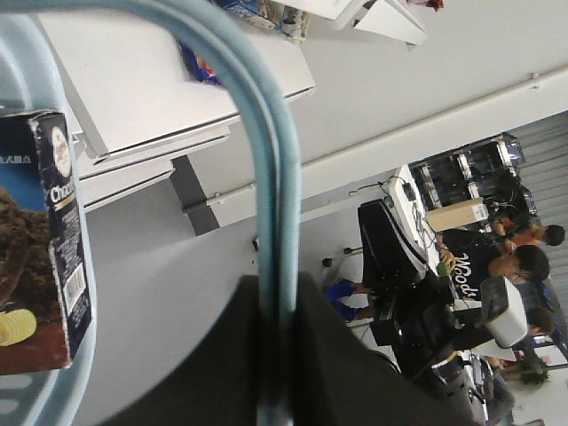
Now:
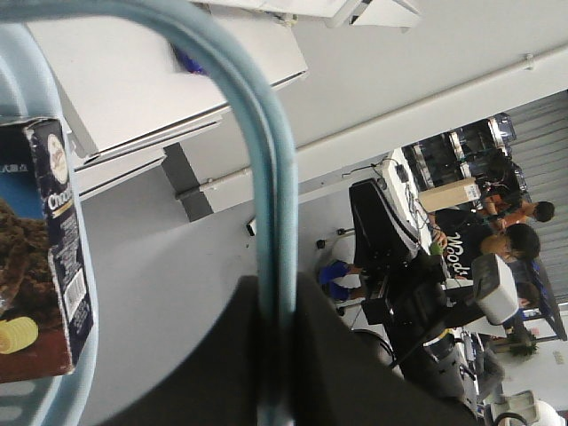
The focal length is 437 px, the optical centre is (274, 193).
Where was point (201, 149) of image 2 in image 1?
[208, 163]
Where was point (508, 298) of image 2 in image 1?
moved
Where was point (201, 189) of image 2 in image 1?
[207, 203]
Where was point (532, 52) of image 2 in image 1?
[539, 71]
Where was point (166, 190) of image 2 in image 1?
[173, 204]
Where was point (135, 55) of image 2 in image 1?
[146, 63]
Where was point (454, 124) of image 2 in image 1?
[460, 142]
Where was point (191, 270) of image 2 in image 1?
[196, 284]
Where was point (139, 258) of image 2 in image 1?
[145, 270]
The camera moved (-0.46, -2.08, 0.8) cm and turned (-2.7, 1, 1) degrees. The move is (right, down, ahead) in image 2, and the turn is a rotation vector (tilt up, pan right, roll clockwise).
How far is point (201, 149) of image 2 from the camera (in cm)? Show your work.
Same point in image 1: (208, 163)
Lens distortion: small
With the camera's turn undone = (208, 163) rotated by (2.7, -1, -1) degrees = (199, 143)
Disparity in y = 143 - 149 = -6 px, too small to triangulate
Depth by eye ≈ 155.6 cm
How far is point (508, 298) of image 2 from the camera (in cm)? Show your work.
Same point in image 1: it moved, so can't triangulate
Depth by eye ≈ 35.2 cm
